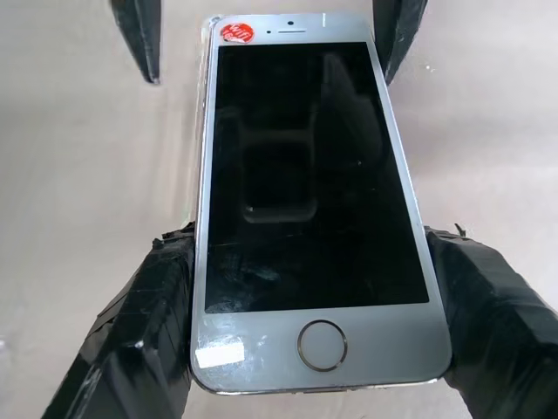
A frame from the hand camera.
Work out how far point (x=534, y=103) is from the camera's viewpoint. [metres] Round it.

0.17

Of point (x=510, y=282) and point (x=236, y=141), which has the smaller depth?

point (x=510, y=282)

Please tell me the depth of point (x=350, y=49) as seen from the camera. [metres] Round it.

0.12

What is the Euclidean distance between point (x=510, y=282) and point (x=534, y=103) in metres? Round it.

0.15

